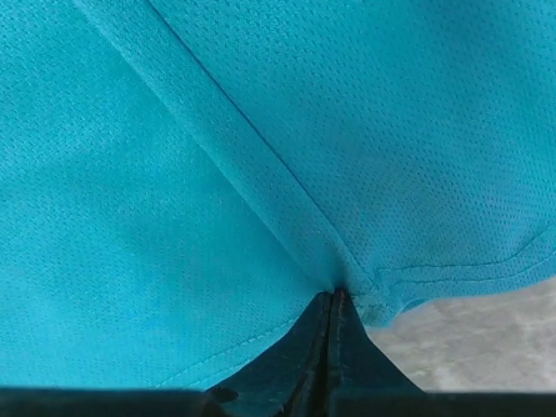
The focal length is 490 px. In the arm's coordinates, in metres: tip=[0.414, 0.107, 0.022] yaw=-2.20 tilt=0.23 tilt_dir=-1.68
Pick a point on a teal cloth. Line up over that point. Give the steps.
Teal cloth: at (196, 137)
Where the gripper would land: (329, 290)
Gap right in the picture ≈ -0.027 m
Gap up in the picture ≈ 0.059 m
Picture right, in the arm's axes = (cos(yaw), sin(yaw)) = (cos(-2.20), sin(-2.20)) = (-0.589, -0.808)
Picture up, in the arm's axes = (-sin(yaw), cos(yaw)) = (0.808, -0.589)
Move = gap right × picture right + gap up × picture up = -0.027 × (-0.589, -0.808) + 0.059 × (0.808, -0.589) = (0.064, -0.013) m
New position = tip + move = (0.414, 0.107) + (0.064, -0.013) = (0.478, 0.094) m
Distance to move = √(0.064² + (-0.013)²) = 0.065 m
Lined up before moving (within 0.02 m)? 0.065 ≥ 0.02, so no
